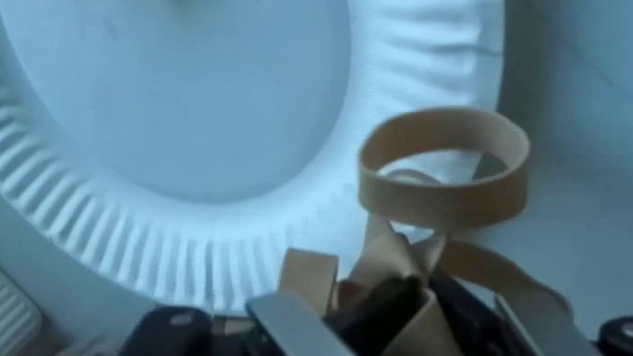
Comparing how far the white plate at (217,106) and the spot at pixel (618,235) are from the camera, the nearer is the spot at pixel (618,235).
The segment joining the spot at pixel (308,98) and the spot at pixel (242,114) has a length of 0.028 meters.
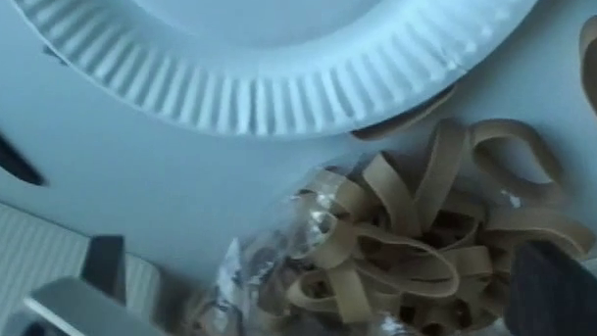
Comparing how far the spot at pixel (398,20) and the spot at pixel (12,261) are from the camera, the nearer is the spot at pixel (398,20).
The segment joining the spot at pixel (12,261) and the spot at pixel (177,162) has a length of 0.128 meters.
